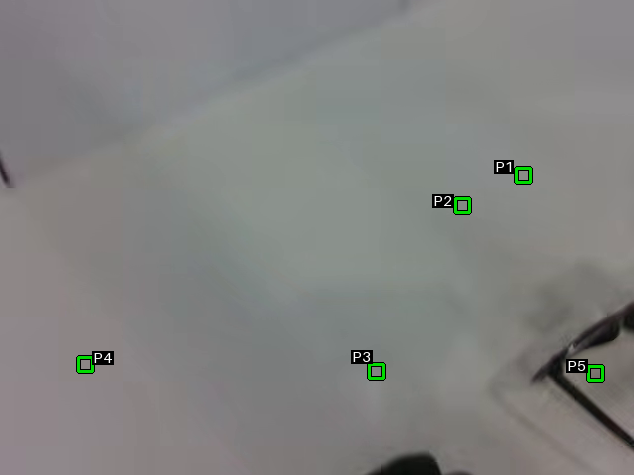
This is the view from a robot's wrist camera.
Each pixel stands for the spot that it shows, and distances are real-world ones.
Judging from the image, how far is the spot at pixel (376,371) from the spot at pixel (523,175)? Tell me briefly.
About 21.6 centimeters, straight-line.
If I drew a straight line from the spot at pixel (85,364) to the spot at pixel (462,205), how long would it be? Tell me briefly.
Straight line: 28.0 centimeters.
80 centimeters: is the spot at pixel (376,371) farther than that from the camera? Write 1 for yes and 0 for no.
0
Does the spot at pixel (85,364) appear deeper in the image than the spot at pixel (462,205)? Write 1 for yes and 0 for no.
0
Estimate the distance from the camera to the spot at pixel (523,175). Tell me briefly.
About 48.6 centimeters from the camera.
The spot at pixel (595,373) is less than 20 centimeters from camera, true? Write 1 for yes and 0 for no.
0
